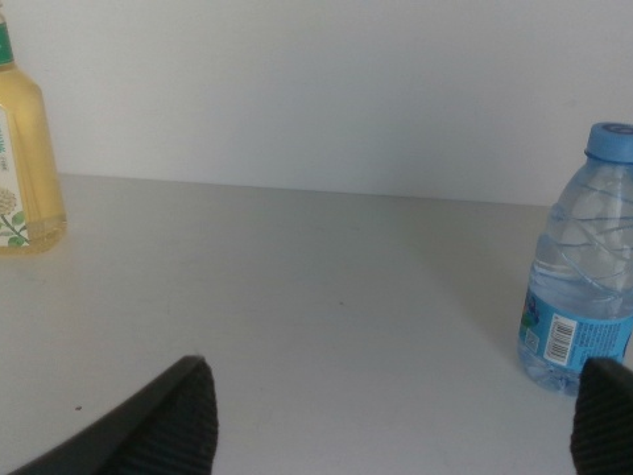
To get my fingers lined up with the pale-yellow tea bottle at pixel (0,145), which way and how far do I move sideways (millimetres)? 277 mm to the left
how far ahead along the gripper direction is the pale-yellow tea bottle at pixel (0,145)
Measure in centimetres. about 33.4 cm
